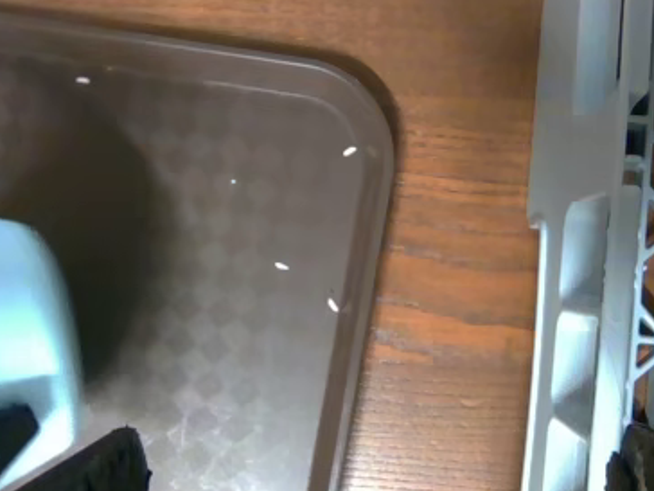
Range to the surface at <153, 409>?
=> 28.7cm.
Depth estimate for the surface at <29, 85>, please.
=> 30.6cm.
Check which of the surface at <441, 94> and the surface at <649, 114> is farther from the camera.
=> The surface at <441, 94>.
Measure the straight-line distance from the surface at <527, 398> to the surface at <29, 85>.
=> 29.0cm.
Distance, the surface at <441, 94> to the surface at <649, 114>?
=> 11.9cm.
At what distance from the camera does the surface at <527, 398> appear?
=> 26.6cm.
